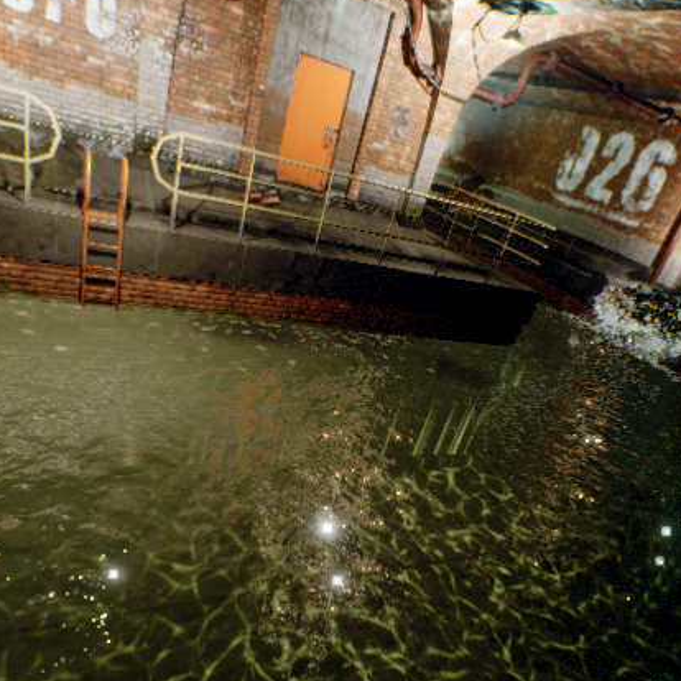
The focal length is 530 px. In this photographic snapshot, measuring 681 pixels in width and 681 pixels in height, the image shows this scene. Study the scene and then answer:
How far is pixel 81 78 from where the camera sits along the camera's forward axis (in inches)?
342

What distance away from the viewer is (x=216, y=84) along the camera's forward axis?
9.41m

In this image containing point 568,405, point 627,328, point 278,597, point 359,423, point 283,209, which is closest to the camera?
point 278,597

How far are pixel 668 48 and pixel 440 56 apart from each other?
4089 millimetres

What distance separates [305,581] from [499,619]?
3.89 m

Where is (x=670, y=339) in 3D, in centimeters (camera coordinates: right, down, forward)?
(856, 3, 1338)

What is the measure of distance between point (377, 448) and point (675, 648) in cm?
719

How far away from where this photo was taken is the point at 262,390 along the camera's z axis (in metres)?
9.69

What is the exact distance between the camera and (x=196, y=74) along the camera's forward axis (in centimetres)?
924

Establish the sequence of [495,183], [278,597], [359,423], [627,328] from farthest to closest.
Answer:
[495,183] > [627,328] > [359,423] > [278,597]

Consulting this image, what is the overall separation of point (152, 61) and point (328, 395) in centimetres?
618

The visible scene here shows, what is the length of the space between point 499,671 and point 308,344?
652cm

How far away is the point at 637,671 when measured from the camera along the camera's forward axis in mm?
9115

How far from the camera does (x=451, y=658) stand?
8233mm

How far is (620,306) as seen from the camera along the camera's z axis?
14.5 metres

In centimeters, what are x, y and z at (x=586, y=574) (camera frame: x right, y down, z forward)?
(559, 534, 1121)

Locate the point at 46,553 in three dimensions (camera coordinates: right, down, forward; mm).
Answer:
(-4502, 3309, 7959)

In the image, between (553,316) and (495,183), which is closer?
(553,316)

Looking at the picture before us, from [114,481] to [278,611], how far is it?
143 inches

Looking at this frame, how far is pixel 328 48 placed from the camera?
31.9 feet

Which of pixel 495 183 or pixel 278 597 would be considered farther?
pixel 495 183

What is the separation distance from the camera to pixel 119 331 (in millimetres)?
8230
